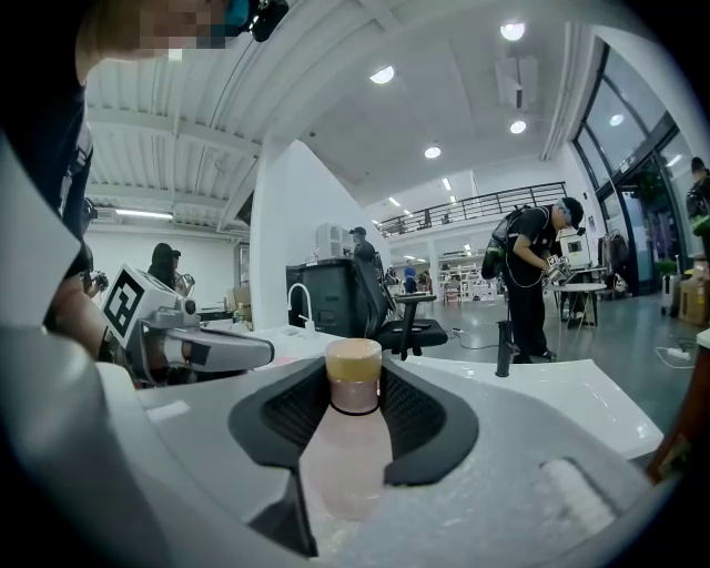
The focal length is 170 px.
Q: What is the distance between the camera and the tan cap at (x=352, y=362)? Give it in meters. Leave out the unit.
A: 0.08
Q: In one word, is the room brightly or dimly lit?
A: Brightly
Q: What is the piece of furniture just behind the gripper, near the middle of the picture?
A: It is a black office chair with armrests.
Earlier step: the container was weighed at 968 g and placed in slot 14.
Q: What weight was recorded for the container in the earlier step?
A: 968 g
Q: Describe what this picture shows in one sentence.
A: A wide-angle view from a gripper holding a small pink container with a tan top over a white surface, with several people working in a large white room behind it.
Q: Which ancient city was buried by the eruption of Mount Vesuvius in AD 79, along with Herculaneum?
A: The city of Pompeii was buried by the eruption.
